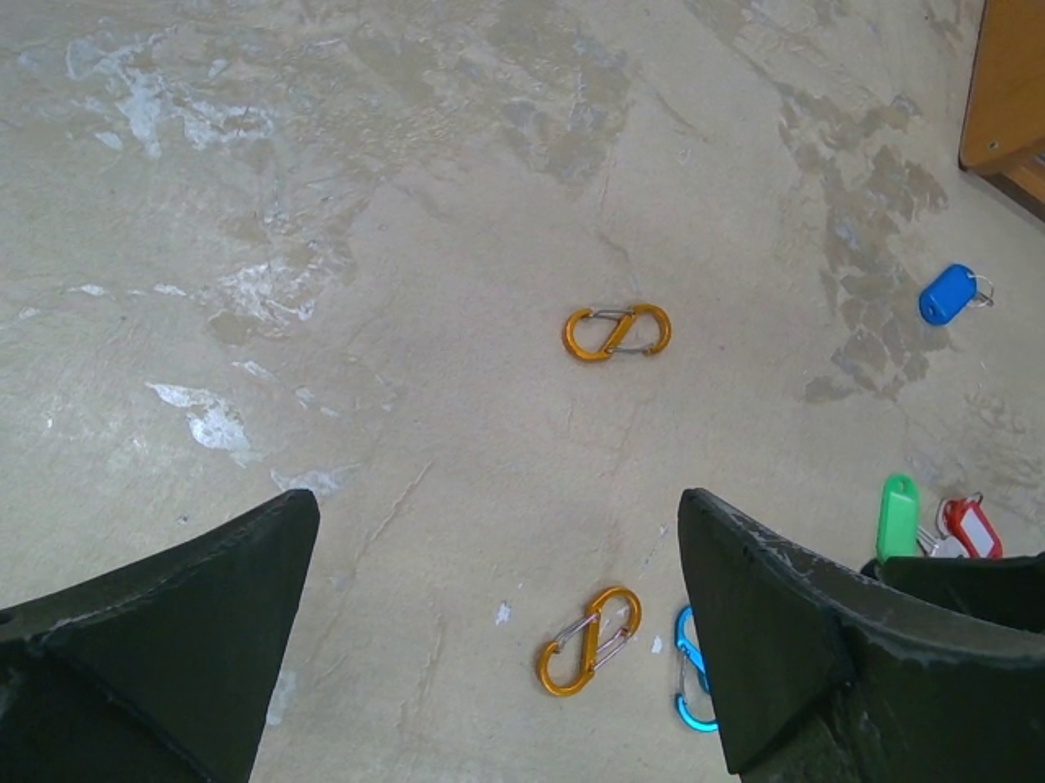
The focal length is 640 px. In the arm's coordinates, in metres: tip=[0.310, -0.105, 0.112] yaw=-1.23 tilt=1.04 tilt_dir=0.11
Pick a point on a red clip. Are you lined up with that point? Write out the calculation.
Red clip: pixel (959, 517)
Where the gripper would land if it went straight down: (411, 504)
Error right in the picture ≈ 0.292 m
Error up in the picture ≈ -0.008 m
Picture right, in the arm's axes = (cos(yaw), sin(yaw)) = (cos(-1.23), sin(-1.23)) = (0.334, -0.942)
Picture up, in the arm's axes = (-sin(yaw), cos(yaw)) = (0.942, 0.334)
Move = error right · picture right + error up · picture up = 0.292 · (0.334, -0.942) + (-0.008) · (0.942, 0.334) = (0.090, -0.278) m
Goal = tip + move = (0.310, -0.105) + (0.090, -0.278) = (0.400, -0.383) m
Length of the move = √(0.090² + (-0.278)²) = 0.292 m
Lined up (within 0.02 m)? 0.292 ≥ 0.02, so no
